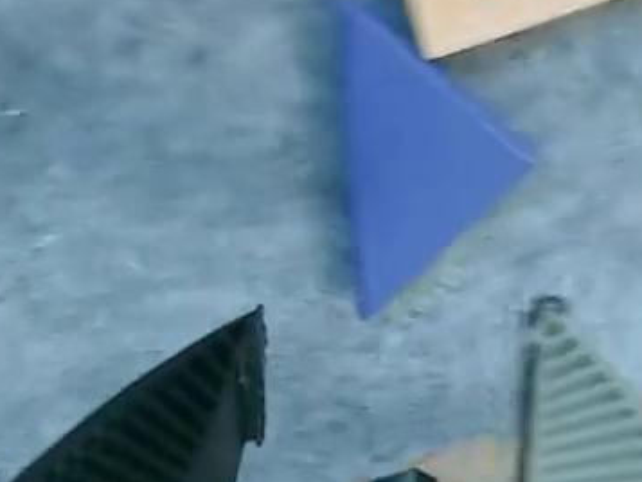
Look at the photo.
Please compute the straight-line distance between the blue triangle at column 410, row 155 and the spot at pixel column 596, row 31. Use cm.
approx. 3.8 cm

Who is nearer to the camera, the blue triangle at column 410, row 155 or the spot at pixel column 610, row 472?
the spot at pixel column 610, row 472

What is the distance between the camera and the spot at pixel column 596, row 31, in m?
approx. 0.143 m

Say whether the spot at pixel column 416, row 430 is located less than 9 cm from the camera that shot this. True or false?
false

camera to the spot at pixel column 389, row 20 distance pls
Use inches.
approx. 5.5 in

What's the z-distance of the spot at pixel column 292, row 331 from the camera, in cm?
approx. 17.8 cm

